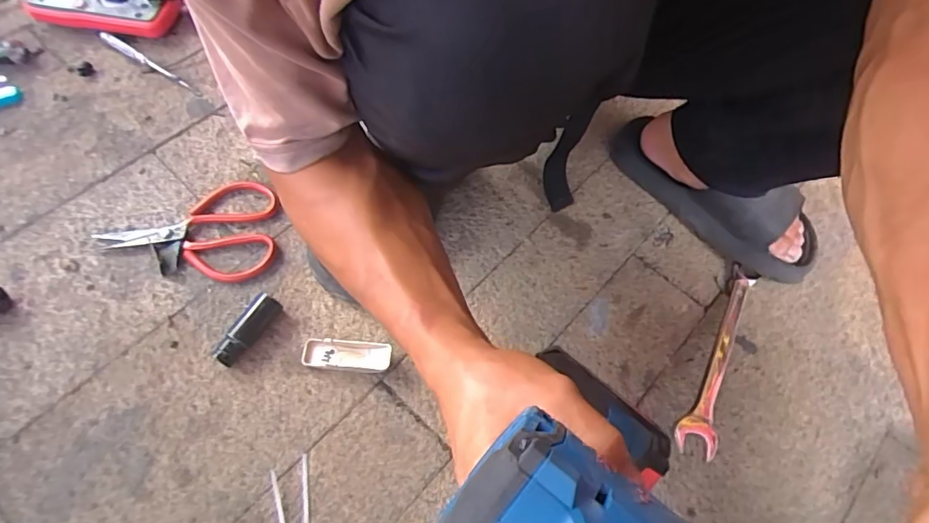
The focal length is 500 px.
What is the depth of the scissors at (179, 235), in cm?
56.3
